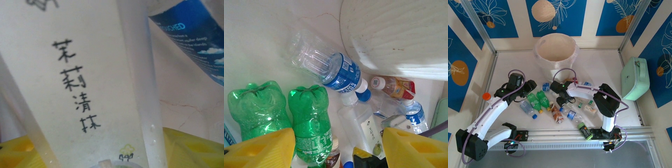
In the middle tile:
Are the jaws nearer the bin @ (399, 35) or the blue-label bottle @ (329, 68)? I'd say the blue-label bottle.
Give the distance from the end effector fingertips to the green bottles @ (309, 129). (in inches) 4.6 in away.
